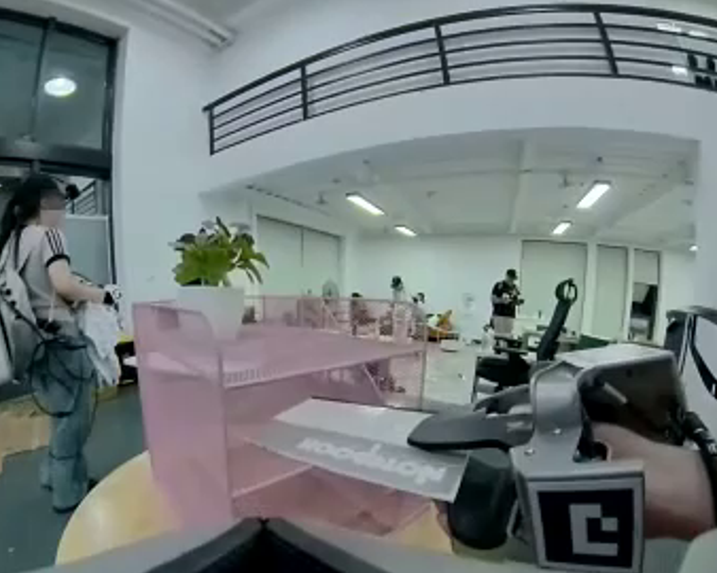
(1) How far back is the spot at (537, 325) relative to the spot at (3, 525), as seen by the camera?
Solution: 5.99 meters
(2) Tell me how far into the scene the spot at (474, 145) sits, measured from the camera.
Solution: 3.14 meters
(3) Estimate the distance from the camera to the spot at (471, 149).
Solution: 3.28 meters
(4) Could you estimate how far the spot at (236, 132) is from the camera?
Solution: 3.91 meters
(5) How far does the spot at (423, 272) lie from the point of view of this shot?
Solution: 7.59 meters
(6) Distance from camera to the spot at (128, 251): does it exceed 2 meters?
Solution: yes
